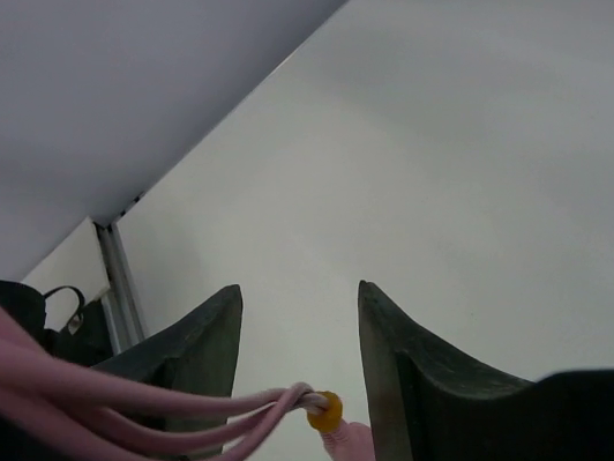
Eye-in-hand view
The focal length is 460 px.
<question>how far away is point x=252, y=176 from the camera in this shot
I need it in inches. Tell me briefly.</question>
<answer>21.0 inches from the camera.</answer>
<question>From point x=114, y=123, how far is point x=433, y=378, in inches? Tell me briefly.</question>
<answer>Looks like 26.2 inches.</answer>
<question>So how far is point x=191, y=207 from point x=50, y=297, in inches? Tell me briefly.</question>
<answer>I'd say 9.7 inches.</answer>
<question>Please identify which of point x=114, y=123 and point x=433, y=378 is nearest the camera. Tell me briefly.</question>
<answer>Point x=433, y=378 is nearer the lens.</answer>
